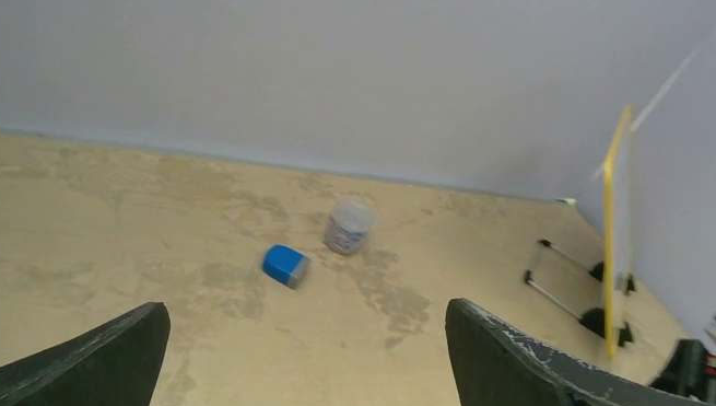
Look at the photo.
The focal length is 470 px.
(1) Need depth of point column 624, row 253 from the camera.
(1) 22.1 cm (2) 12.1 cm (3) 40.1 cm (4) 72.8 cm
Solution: 4
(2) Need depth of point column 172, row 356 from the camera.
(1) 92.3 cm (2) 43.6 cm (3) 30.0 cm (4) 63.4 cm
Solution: 2
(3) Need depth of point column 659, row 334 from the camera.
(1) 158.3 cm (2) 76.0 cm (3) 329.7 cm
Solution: 2
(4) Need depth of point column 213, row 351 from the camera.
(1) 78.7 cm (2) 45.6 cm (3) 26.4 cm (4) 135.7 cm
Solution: 2
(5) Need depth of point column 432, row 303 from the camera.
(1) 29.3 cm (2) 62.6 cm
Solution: 2
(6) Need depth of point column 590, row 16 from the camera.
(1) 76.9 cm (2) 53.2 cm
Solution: 1
